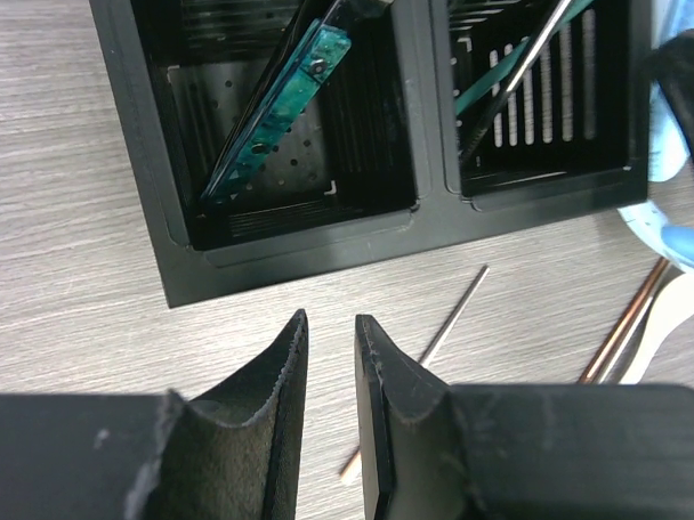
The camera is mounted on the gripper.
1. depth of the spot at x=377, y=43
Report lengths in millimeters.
151 millimeters.
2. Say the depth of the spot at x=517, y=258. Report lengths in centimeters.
Close to 32.5 centimeters.
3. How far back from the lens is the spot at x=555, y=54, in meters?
It's roughly 0.200 meters from the lens.
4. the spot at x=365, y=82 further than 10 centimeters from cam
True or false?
True.
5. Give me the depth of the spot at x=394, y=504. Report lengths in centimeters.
About 6.5 centimeters.
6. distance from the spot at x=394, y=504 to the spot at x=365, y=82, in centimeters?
About 14.6 centimeters.
